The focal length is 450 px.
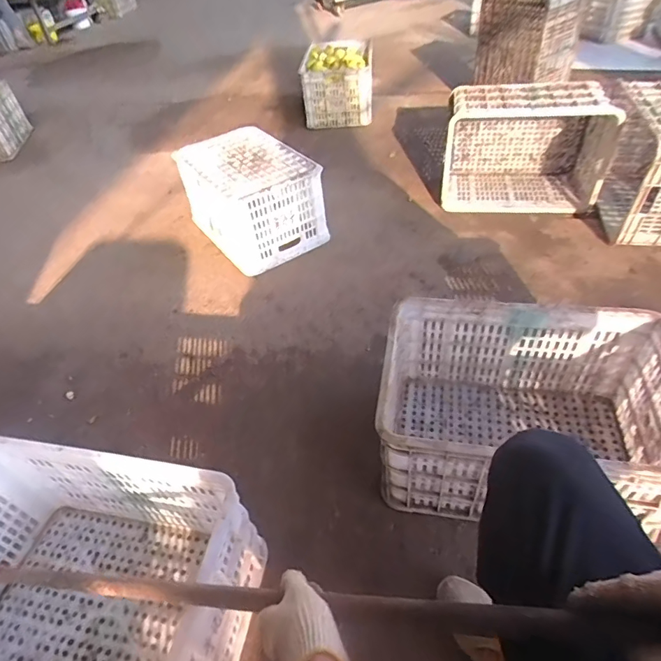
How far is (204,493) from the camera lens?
0.75m

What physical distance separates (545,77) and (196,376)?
6.991ft

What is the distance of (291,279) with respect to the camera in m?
1.43

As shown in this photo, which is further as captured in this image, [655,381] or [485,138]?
[485,138]

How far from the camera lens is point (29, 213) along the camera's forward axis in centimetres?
187.5

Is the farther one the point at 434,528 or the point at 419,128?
the point at 419,128

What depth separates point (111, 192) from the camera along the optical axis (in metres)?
1.90

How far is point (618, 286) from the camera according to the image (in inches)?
51.48

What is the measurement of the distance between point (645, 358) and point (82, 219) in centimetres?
187.6

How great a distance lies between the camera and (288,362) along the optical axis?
117.6 centimetres

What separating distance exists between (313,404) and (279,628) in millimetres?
670

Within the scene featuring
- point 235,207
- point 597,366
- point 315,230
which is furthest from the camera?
point 315,230

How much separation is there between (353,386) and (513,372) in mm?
377

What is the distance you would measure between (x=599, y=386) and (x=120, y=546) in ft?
3.51

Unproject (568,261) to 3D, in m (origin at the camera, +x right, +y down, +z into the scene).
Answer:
(0.731, -0.211, 1.376)

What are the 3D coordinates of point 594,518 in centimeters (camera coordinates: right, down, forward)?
(25.7, 18.3, 43.6)

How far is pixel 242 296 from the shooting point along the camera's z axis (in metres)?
1.39

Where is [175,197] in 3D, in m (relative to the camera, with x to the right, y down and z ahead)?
(-0.633, -0.542, 1.823)

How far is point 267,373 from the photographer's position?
3.828 ft

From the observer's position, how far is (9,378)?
1.22m

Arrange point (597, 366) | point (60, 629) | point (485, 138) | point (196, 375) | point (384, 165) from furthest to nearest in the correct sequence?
1. point (384, 165)
2. point (485, 138)
3. point (196, 375)
4. point (597, 366)
5. point (60, 629)

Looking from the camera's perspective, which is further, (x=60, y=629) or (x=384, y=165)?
(x=384, y=165)

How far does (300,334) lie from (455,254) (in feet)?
1.87
